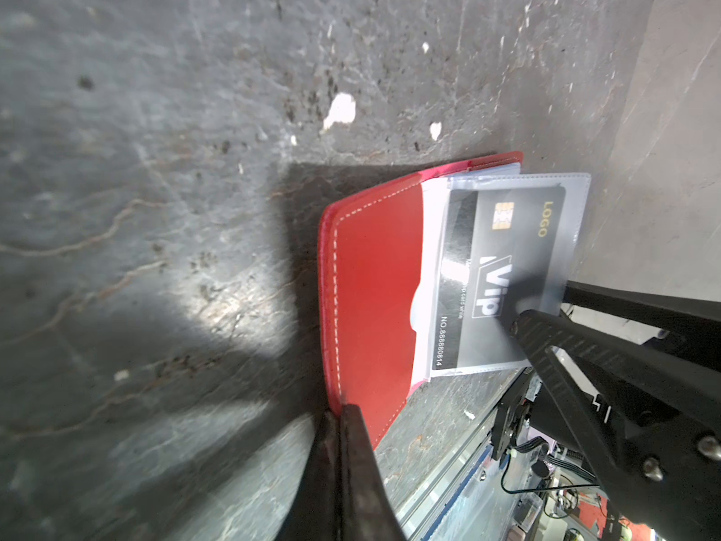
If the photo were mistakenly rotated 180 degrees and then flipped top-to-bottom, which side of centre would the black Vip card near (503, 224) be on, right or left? left
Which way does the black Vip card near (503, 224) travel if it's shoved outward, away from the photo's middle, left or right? right
